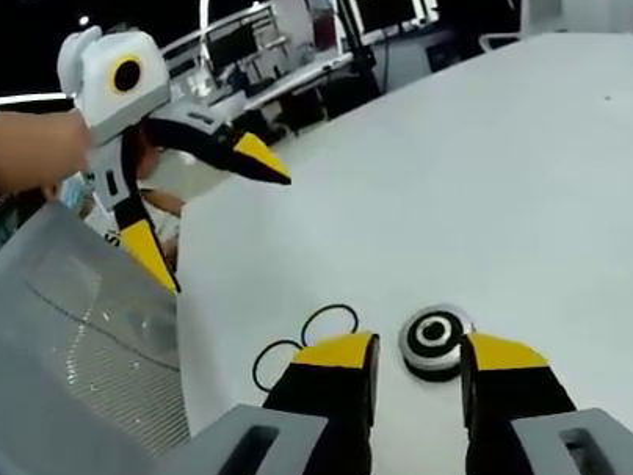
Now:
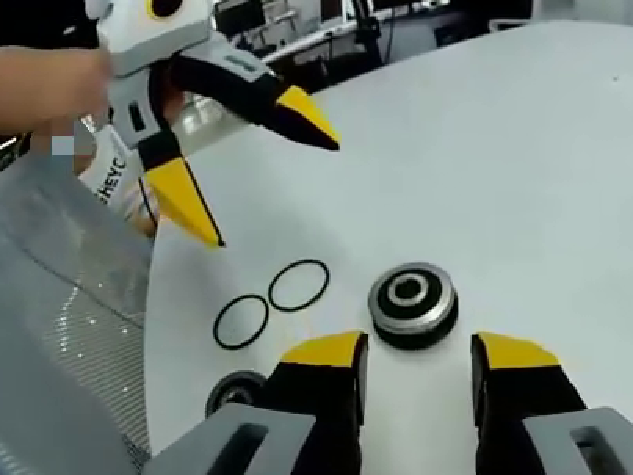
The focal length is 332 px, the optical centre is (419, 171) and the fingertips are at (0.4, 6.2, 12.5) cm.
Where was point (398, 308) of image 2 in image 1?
[426, 348]
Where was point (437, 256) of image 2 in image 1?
[448, 291]
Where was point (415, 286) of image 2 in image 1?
[440, 327]
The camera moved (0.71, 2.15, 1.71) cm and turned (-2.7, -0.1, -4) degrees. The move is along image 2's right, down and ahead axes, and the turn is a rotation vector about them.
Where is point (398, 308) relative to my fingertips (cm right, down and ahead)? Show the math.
Same point in image 1: (426, 348)
Lens distortion: too large to triangulate
Depth by eye ~ 14.2 cm
Right of the camera ~ -0.9 cm
Down from the camera ~ 6.2 cm
From the fingertips = (right, down, depth) - fingertips = (-0.9, 6.2, 14.2) - (0.4, 6.2, 12.5) = (-1.3, 0.0, 1.7) cm
Between the fingers? no
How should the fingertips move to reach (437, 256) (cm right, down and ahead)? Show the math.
Same point in image 1: (448, 291)
Lens distortion: too large to triangulate
Depth by eye ~ 19.4 cm
Right of the camera = (x - centre x) * depth / focal length = (437 - 419) * 19.4 / 332 = 1.1 cm
Down from the camera = (y - centre y) * depth / focal length = (256 - 171) * 19.4 / 332 = 5.0 cm
From the fingertips = (right, down, depth) - fingertips = (1.1, 5.0, 19.4) - (0.4, 6.2, 12.5) = (0.7, -1.2, 6.9) cm
Between the fingers? no
